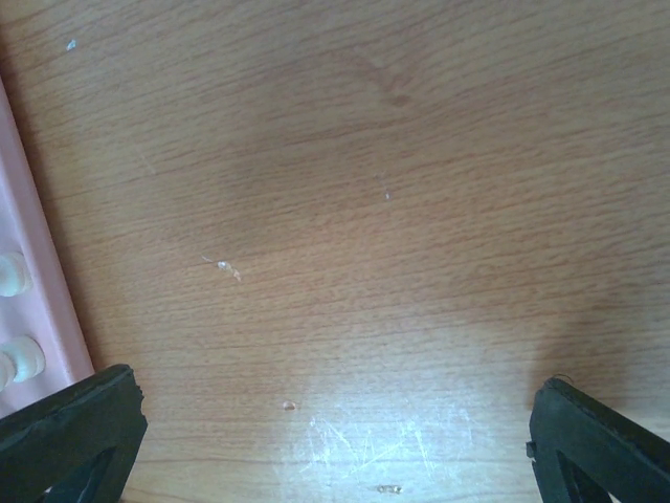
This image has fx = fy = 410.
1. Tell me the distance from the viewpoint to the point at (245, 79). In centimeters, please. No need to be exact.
Roughly 11 centimeters from the viewpoint.
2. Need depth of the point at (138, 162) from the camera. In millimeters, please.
About 127 millimeters.
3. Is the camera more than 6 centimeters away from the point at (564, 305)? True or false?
True
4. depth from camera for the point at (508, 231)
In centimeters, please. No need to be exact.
That's 9 centimeters.
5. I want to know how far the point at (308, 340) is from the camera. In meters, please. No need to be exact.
Depth: 0.12 meters.
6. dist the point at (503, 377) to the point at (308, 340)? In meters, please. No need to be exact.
Just about 0.05 meters.
